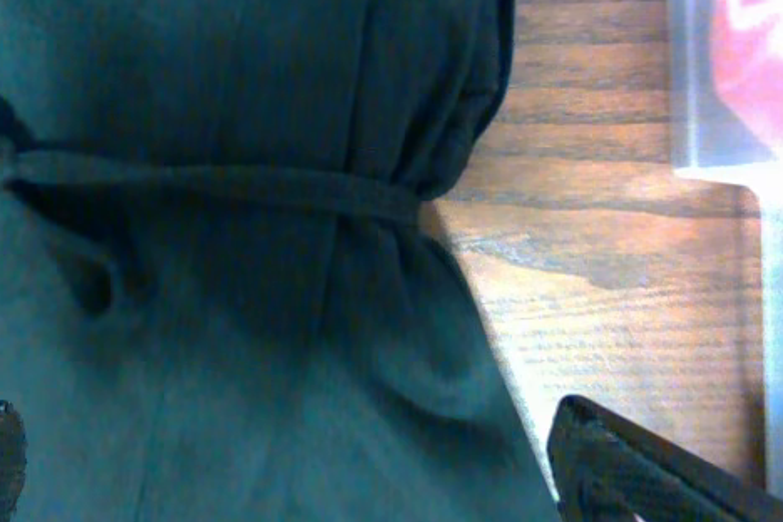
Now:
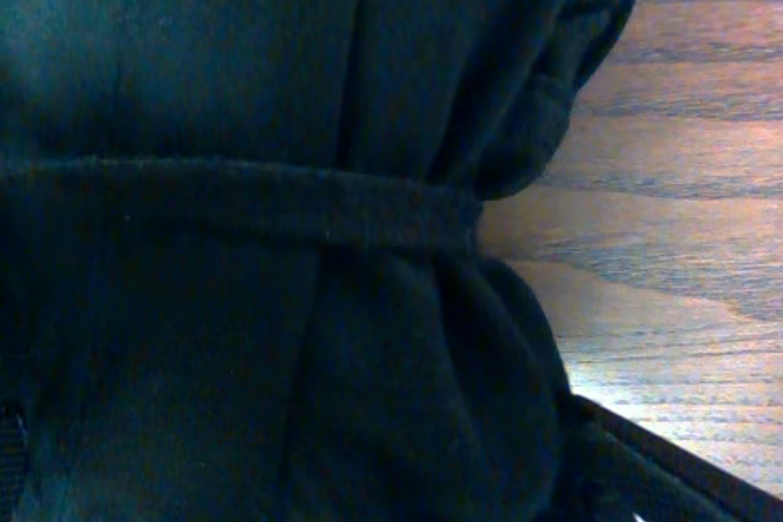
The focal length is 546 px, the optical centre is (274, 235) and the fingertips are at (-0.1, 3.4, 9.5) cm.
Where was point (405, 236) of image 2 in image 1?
[378, 211]
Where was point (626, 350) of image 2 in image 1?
[525, 313]
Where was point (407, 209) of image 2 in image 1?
[379, 197]
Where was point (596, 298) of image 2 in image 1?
[503, 275]
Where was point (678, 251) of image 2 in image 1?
[553, 244]
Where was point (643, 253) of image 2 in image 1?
[531, 245]
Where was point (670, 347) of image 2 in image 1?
[552, 310]
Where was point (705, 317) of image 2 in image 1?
[572, 287]
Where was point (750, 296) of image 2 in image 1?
[599, 273]
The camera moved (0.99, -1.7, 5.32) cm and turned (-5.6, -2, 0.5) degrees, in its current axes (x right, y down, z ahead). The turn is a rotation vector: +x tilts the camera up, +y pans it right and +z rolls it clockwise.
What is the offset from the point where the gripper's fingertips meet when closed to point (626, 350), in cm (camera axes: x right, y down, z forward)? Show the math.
Match in image 1: (525, 313)
Lens distortion: small
Without the rotation = (525, 313) rotated by (5.6, 2, -0.5) degrees = (547, 258)
Shift in y = 258 - 350 = -92 px
Pixels from centre = 258 - 235 = 23 px
Depth = (focal length × move down - pixels from centre × move ahead) / shift = (546 × (-1.7) - 23 × 5.32) / (-92) = (-928.2 - 122.36) / (-92) = -1050.56 / (-92) = 11.4 cm
Right of the camera = (x - centre x) × depth / focal length = (626 - 274) × 11.4 / 546 = 7.3 cm
Down from the camera = (y - centre y) × depth / focal length = (350 - 235) × 11.4 / 546 = 2.4 cm
From the fingertips = (right, down, depth) - fingertips = (7.3, 2.4, 11.4) - (-0.1, 3.4, 9.5) = (7.4, -1.0, 1.9) cm
Is that point where the fingertips would close? no
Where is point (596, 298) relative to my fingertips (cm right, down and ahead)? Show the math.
Match in image 1: (503, 275)
Lens distortion: small
Without the rotation = (503, 275) rotated by (5.6, 2, -0.5) degrees = (525, 220)
Shift in y = 220 - 298 = -78 px
Pixels from centre = 220 - 235 = -15 px
Depth = (focal length × move down - pixels from centre × move ahead) / shift = (546 × (-1.7) - (-15) × 5.32) / (-78) = (-928.2 - (-79.8)) / (-78) = -848.4 / (-78) = 10.9 cm
Right of the camera = (x - centre x) × depth / focal length = (596 - 274) × 10.9 / 546 = 6.4 cm
Down from the camera = (y - centre y) × depth / focal length = (298 - 235) × 10.9 / 546 = 1.3 cm
From the fingertips = (right, down, depth) - fingertips = (6.4, 1.3, 10.9) - (-0.1, 3.4, 9.5) = (6.5, -2.1, 1.4) cm
Is that point where the fingertips would close? no
